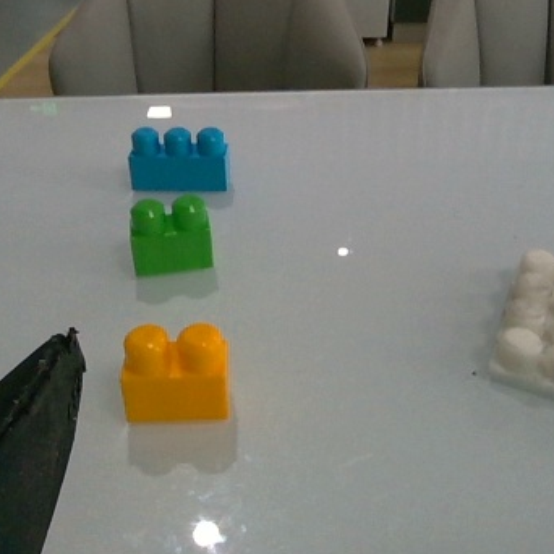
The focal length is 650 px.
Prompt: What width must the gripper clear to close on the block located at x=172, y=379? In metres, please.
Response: Around 0.063 meters across.

